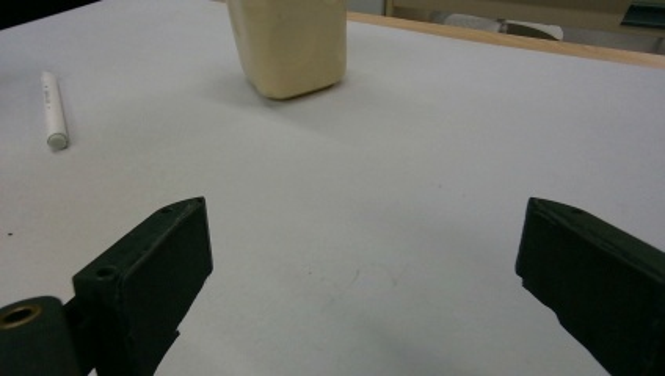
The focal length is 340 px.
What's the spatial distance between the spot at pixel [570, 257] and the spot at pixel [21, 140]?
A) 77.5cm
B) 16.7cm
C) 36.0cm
C)

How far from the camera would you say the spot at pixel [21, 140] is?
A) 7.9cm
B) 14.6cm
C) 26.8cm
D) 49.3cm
C)

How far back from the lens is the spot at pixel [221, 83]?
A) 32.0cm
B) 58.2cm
A)

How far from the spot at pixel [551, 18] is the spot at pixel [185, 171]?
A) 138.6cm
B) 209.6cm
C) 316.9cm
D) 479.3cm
A)

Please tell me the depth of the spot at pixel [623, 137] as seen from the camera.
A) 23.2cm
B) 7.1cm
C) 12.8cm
A)

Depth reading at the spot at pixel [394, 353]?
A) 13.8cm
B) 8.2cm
A)

